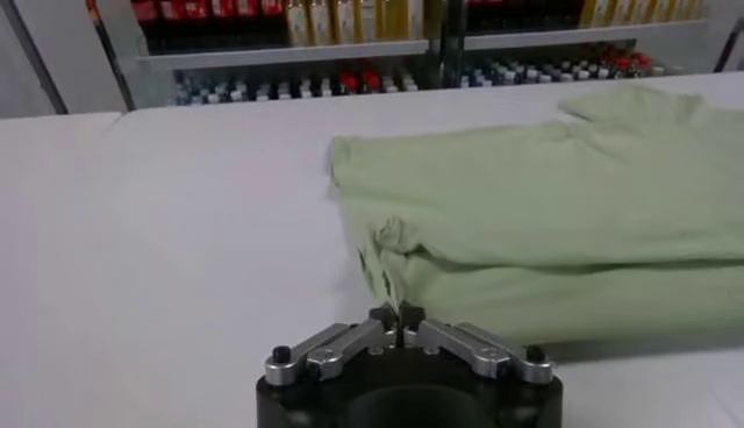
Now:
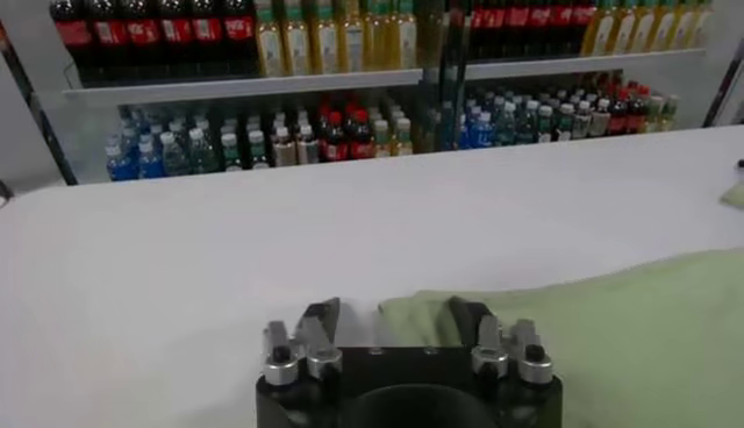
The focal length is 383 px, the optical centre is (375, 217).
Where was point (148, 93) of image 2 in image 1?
[199, 60]
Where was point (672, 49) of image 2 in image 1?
[672, 20]
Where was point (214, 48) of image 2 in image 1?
[252, 22]
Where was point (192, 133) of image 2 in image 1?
[233, 94]
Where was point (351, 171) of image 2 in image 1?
[335, 102]
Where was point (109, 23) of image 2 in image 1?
[171, 3]
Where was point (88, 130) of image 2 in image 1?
[153, 91]
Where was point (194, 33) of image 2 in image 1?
[236, 9]
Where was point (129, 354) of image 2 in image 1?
[198, 175]
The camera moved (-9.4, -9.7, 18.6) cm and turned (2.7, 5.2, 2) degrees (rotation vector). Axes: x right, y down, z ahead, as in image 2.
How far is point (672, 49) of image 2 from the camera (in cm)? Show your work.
In image 1: (672, 20)
Lens distortion: small
Without the rotation = (672, 20) rotated by (-2.7, -5.2, -2) degrees = (608, 45)
Disparity in x = 608 − 672 = -64 px
Pixels from centre = 608 − 375 = 233 px
Depth = (focal length × move right − pixels from centre × move ahead) / disparity = (383 × (-9.4) − 233 × 18.6) / (-64) = (-3600.2 − 4333.8) / (-64) = -7934 / (-64) = 124.0 cm
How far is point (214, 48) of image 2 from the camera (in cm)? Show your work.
In image 1: (252, 22)
Lens distortion: small
Without the rotation = (252, 22) rotated by (-2.7, -5.2, -2) degrees = (209, 43)
Disparity in x = 209 − 214 = -5 px, too small to triangulate
Depth ≈ 93.6 cm
